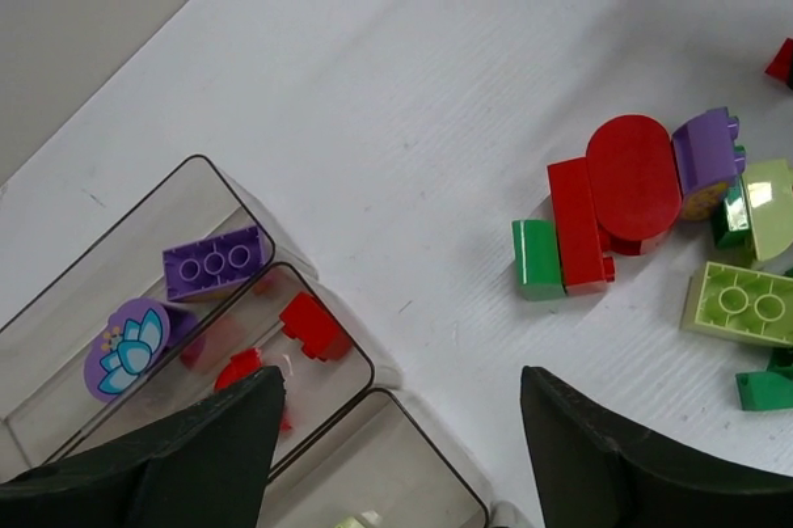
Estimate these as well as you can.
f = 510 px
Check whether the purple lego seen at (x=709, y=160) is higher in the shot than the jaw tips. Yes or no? yes
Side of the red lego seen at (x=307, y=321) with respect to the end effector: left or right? left
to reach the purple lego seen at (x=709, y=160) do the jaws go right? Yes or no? yes
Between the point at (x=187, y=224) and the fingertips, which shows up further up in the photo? the point at (x=187, y=224)
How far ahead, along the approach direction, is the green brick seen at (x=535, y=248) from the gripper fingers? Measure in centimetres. 9.8 cm
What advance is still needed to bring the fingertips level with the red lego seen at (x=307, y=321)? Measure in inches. 3.4 in
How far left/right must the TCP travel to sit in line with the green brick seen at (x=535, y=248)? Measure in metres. 0.062 m to the right
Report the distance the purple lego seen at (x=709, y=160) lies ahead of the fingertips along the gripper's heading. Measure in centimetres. 11.1 cm
